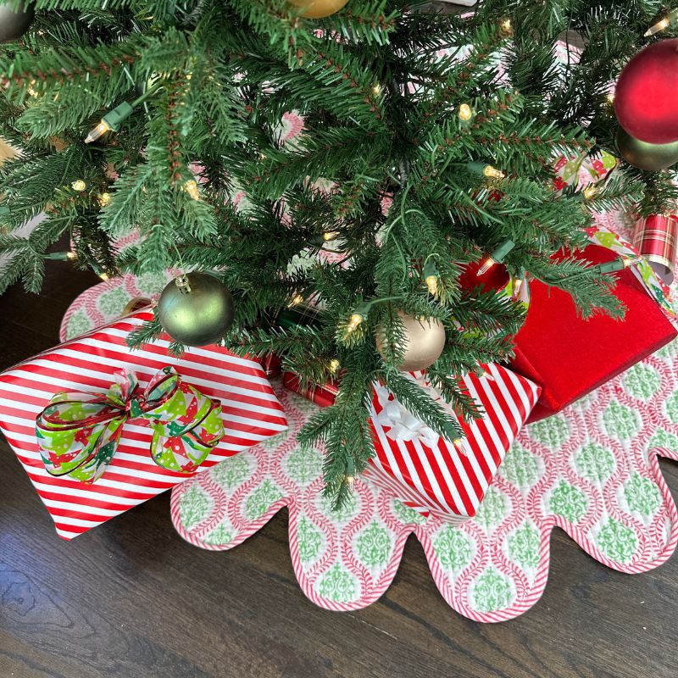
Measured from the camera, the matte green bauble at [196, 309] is 60.5 centimetres away.
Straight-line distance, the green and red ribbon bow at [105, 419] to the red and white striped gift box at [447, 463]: 38.5 centimetres.
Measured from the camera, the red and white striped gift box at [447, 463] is 86.2 centimetres away.
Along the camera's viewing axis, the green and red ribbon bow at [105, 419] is 80.7 centimetres out.
